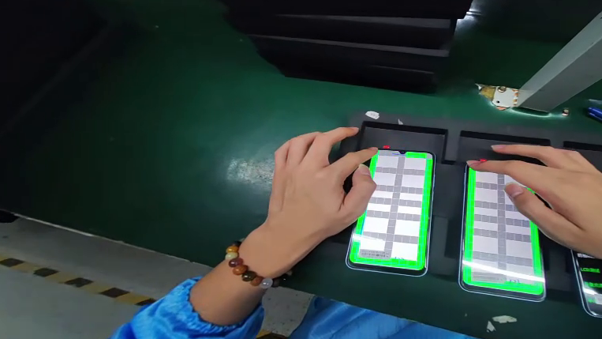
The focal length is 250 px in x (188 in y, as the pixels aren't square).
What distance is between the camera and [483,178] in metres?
0.226

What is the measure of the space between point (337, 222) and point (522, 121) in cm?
26.9

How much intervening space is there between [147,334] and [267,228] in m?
0.144

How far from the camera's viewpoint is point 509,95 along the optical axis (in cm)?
25.5

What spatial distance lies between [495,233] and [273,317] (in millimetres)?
1200

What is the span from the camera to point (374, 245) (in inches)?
9.34

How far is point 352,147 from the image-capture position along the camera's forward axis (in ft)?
0.931

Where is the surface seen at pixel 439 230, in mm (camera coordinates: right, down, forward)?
(137, 84, 223)

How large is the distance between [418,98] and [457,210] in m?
0.194

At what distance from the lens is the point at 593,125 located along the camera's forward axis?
20.1 cm

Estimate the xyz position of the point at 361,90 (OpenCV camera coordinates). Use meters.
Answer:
(0.078, -0.140, 0.318)

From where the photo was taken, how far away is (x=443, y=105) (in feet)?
0.894

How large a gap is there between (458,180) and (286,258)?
20.3 cm

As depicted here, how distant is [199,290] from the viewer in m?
0.274

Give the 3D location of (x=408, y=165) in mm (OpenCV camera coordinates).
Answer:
(119, -6, 259)

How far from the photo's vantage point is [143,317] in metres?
0.288

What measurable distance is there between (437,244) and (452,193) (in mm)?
71

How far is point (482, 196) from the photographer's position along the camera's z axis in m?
0.218
